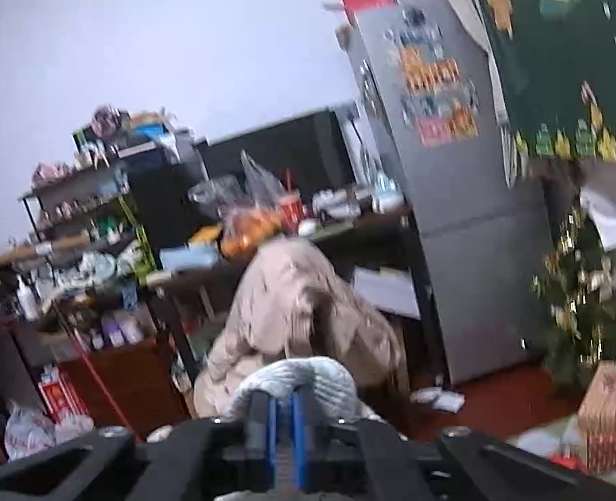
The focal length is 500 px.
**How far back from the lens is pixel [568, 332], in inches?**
about 58.4 inches

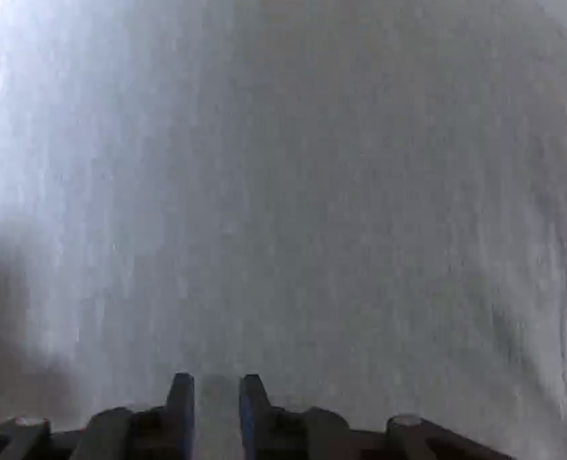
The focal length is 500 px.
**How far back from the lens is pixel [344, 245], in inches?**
about 8.2 inches

